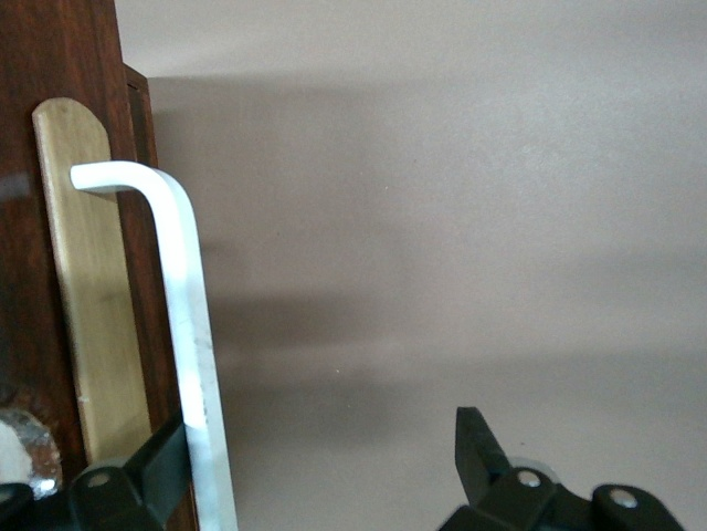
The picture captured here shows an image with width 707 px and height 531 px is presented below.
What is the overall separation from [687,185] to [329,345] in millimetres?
240

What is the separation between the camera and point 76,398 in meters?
0.128

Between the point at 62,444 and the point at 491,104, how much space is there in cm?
26.6

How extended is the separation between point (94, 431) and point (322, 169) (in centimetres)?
19.5

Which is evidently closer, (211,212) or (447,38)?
(447,38)

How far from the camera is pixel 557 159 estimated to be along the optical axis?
0.260 m

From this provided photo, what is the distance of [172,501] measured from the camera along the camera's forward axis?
126mm

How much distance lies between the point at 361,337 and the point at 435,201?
10.0 cm

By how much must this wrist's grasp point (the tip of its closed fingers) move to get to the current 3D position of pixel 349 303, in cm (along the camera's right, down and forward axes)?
(0.6, -4.0, 11.7)

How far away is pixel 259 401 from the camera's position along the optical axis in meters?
0.293

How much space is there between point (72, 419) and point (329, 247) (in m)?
0.178

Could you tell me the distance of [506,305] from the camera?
0.885ft

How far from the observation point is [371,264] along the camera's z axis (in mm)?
278

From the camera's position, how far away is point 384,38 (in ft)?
0.874

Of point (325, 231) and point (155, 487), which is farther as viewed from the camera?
point (325, 231)

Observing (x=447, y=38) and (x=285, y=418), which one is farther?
(x=285, y=418)

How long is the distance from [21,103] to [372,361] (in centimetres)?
22.0

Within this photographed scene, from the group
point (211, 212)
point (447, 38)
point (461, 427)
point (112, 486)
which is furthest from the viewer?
point (211, 212)

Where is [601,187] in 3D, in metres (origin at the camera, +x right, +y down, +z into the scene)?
(0.149, -0.050, 0.258)

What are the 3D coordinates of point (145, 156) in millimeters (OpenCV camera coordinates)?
(-135, -73, 272)

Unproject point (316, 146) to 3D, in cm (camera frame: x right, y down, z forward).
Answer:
(-2.6, -8.0, 27.6)

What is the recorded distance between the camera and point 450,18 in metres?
0.261

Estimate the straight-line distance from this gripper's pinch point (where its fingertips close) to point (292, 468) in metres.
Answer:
0.154

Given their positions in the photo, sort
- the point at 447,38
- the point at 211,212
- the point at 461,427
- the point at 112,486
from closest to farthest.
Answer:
the point at 112,486
the point at 461,427
the point at 447,38
the point at 211,212

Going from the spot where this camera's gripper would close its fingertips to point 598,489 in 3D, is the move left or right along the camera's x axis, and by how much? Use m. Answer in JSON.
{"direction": "right", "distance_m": 0.068}

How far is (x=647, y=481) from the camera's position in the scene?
26.8cm

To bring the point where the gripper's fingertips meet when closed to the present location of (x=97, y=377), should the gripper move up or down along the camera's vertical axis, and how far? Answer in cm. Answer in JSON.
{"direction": "up", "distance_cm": 2.9}
